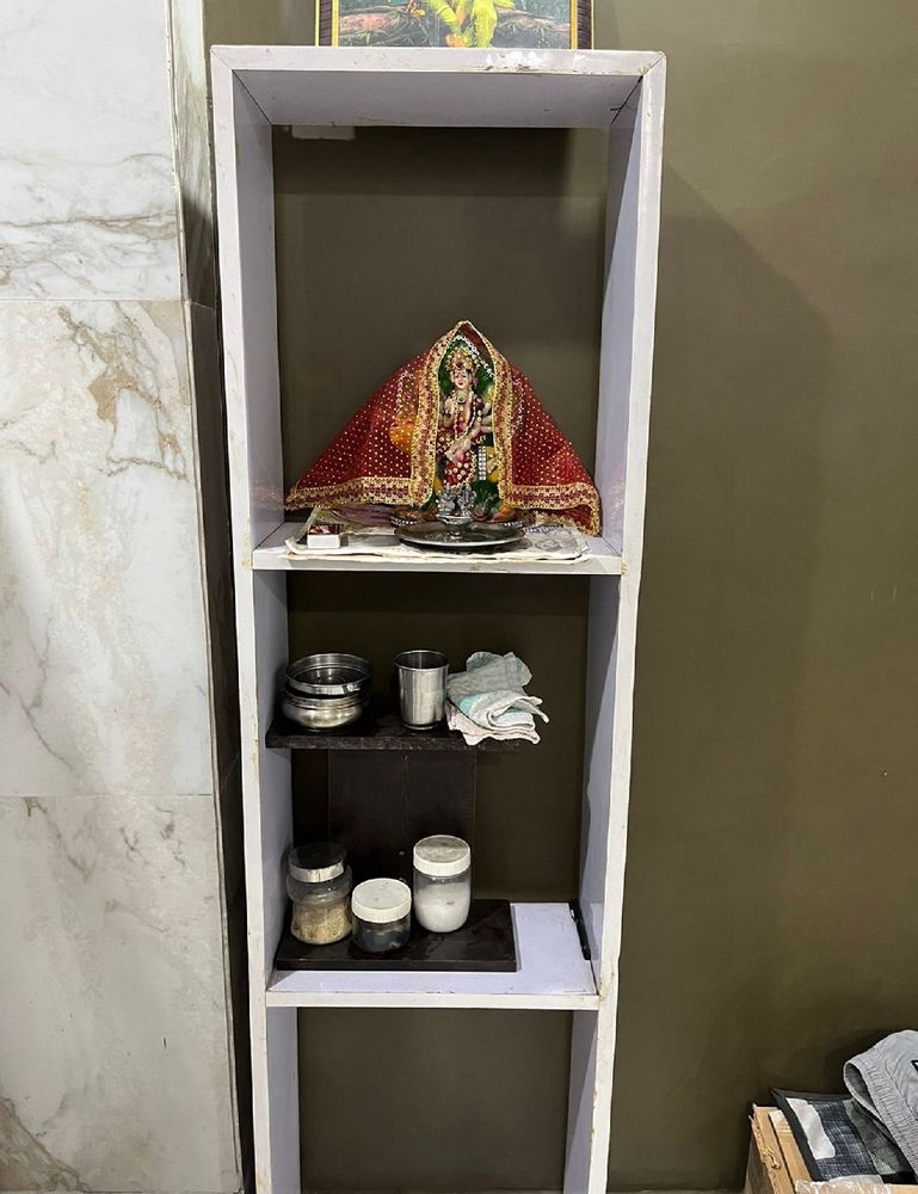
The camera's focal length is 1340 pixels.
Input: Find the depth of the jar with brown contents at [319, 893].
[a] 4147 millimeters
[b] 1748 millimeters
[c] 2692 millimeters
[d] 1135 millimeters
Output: [b] 1748 millimeters
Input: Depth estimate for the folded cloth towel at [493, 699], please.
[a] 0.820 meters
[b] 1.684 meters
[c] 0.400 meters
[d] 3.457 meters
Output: [b] 1.684 meters
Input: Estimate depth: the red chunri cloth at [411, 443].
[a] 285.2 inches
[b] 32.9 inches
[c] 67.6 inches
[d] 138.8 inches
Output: [c] 67.6 inches
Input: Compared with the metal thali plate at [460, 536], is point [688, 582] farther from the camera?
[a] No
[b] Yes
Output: [b] Yes
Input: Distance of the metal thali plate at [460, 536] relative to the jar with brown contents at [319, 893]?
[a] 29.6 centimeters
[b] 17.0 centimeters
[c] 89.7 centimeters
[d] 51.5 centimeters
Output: [d] 51.5 centimeters
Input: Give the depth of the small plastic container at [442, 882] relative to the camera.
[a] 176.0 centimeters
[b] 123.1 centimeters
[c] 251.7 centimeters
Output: [a] 176.0 centimeters
